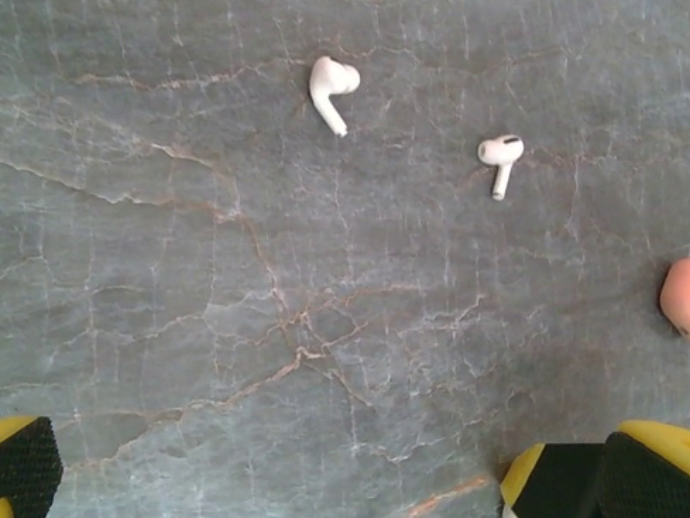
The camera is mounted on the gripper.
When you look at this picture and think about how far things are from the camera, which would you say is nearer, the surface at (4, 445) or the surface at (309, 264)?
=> surface at (4, 445)
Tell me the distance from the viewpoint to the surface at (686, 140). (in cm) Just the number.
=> 39.9
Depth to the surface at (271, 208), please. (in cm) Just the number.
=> 22.9
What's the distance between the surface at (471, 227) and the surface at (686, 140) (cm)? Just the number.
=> 22.0
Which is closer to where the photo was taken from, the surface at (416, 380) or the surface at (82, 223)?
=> surface at (82, 223)
